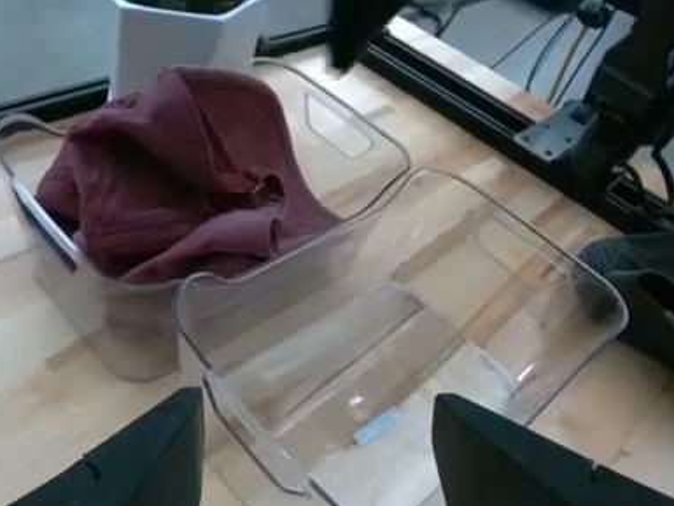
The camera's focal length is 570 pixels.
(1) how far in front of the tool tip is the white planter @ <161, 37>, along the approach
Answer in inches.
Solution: Around 14.8 in.
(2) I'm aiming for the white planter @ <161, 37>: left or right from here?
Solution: Left.
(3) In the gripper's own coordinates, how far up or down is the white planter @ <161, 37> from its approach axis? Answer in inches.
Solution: Up 4.3 in.
